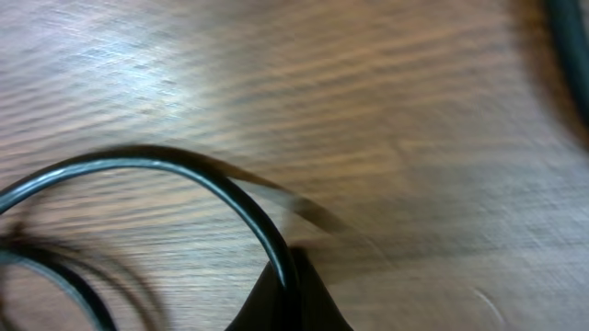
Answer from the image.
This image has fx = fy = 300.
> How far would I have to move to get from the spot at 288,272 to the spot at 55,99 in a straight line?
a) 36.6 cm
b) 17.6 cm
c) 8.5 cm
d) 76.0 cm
c
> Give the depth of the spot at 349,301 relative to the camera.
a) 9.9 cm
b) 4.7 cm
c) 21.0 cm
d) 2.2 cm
a
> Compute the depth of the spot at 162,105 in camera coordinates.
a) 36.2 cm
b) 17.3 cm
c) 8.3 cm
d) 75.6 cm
c
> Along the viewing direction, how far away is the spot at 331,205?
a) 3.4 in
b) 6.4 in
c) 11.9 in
a
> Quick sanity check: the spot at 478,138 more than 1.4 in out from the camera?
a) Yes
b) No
a
